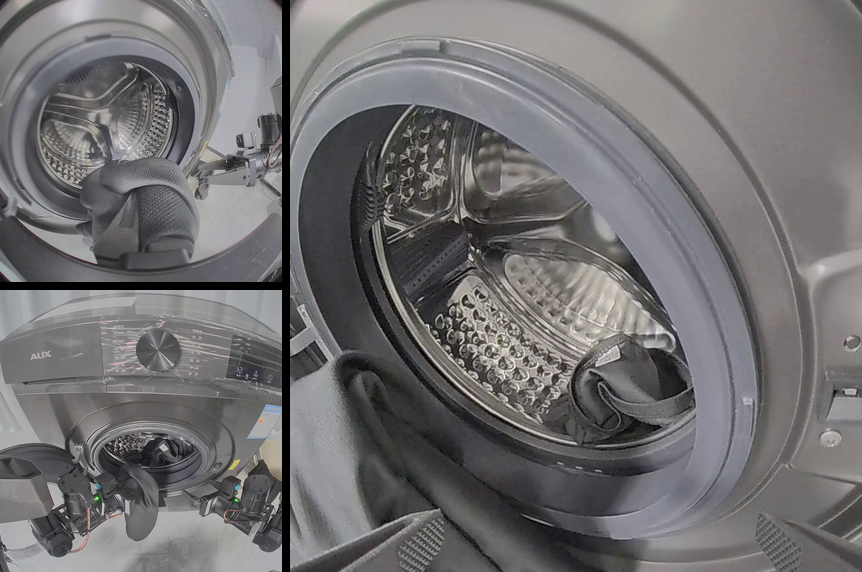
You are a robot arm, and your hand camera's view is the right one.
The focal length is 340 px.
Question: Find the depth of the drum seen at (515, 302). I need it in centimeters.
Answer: 56.3 centimetres

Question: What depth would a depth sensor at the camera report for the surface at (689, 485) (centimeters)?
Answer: 14.4 centimetres

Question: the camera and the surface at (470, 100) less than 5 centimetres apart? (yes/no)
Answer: No

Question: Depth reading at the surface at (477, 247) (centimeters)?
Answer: 54.6 centimetres

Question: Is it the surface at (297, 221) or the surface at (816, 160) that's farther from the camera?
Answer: The surface at (297, 221)

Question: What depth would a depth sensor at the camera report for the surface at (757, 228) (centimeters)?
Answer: 8.6 centimetres

